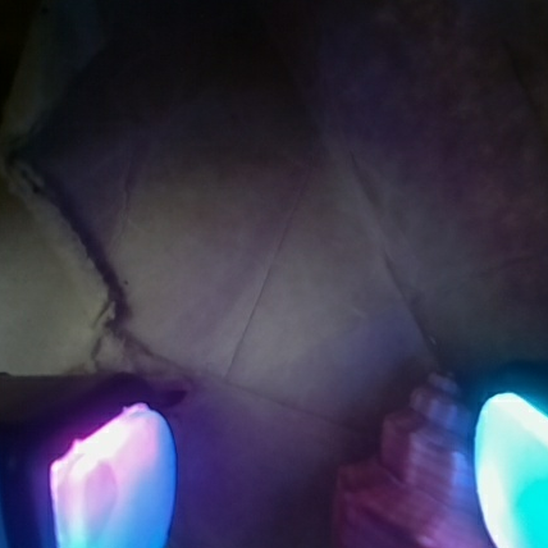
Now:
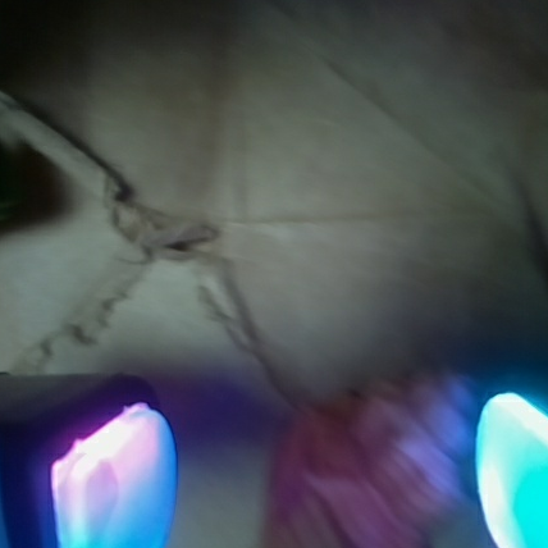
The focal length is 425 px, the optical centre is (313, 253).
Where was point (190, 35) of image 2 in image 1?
[258, 167]
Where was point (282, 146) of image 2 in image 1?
[306, 322]
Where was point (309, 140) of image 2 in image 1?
[336, 326]
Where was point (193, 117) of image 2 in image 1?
[228, 256]
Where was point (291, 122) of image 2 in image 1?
[325, 300]
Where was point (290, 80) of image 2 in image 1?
[341, 255]
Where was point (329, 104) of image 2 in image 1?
[371, 296]
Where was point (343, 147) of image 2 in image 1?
[368, 348]
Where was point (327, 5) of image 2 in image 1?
[408, 197]
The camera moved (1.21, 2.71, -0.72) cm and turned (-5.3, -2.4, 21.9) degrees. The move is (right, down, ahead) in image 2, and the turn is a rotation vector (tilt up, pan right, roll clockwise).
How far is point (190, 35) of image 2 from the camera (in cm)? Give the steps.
Same point in image 1: (258, 167)
Lens distortion: too large to triangulate
Depth: about 8.8 cm
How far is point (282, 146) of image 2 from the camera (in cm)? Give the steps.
Same point in image 1: (306, 322)
Lens distortion: small
Without the rotation = (306, 322) rotated by (5.3, 2.4, -21.9) degrees = (342, 277)
Parallax in y = 277 - 146 = 131 px
Pixels from centre = 277 - 253 = 24 px
Depth = (focal length * move down - pixels from centre * move ahead) / parallax = (425 * 2.71 - 24 * (-0.72)) / 131 = (1151.75 - (-17.28)) / 131 = 1169.03 / 131 = 8.9 cm
